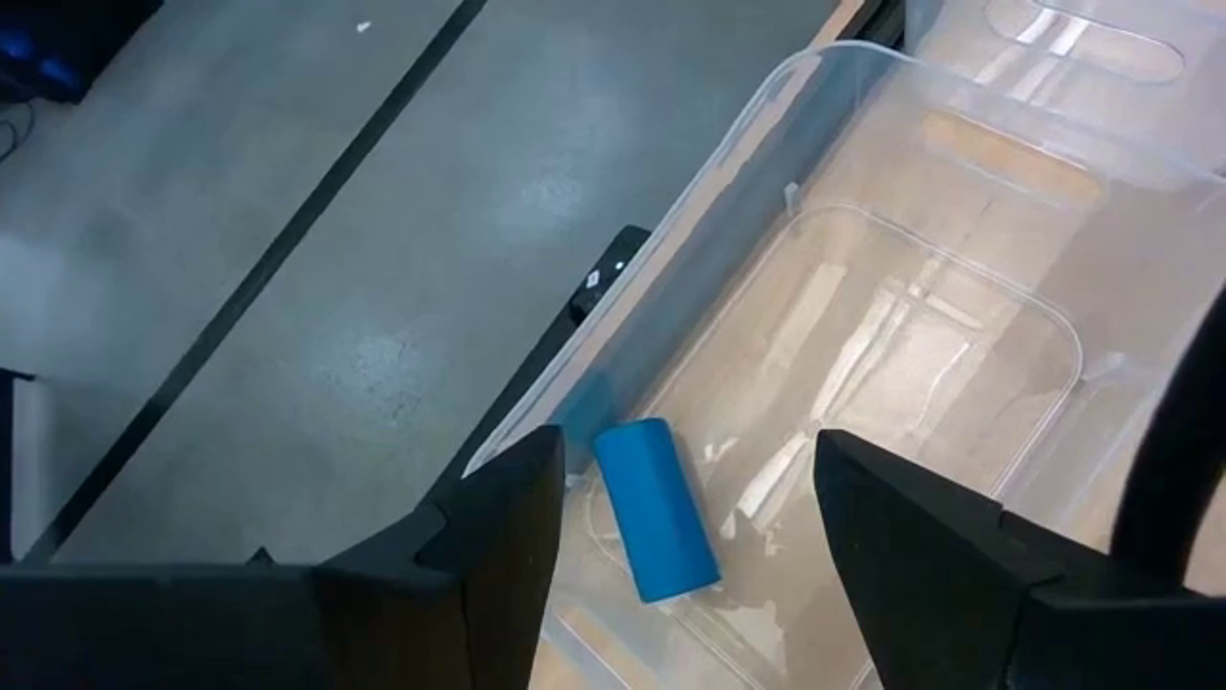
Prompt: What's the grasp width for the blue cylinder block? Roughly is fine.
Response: Probably around 3 cm.

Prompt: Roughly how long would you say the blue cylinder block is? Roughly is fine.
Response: It measures roughly 6 cm.

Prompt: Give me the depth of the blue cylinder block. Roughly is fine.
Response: About 22 cm from the camera.

